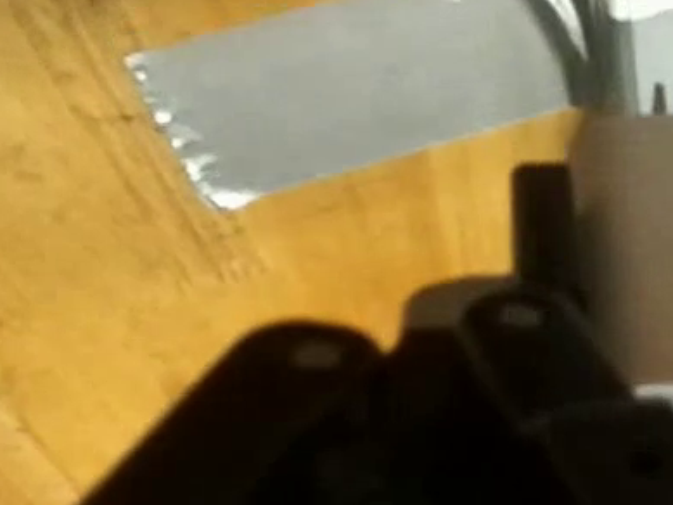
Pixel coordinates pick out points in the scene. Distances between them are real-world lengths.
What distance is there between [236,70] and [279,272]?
0.066 m

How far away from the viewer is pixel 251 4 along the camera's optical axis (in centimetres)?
25.3

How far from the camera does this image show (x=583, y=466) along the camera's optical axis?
9.3 centimetres

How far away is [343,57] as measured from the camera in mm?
266

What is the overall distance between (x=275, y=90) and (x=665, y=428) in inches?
7.27

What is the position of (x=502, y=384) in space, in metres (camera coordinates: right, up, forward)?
(0.015, -0.012, 0.112)

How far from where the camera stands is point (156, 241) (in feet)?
0.985

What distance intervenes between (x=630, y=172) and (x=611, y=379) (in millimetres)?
59

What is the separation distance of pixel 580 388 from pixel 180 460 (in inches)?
1.31

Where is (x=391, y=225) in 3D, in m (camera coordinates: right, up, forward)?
(0.014, 0.007, 0.308)

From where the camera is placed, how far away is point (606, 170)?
165 mm

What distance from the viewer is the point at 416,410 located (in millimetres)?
119

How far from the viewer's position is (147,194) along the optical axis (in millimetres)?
289

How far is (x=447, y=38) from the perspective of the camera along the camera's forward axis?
0.265 metres

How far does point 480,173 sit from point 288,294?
2.31 inches

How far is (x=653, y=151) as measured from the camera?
166 millimetres

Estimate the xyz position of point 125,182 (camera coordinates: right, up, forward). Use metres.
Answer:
(-0.045, 0.015, 0.285)

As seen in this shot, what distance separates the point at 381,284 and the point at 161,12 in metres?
0.100
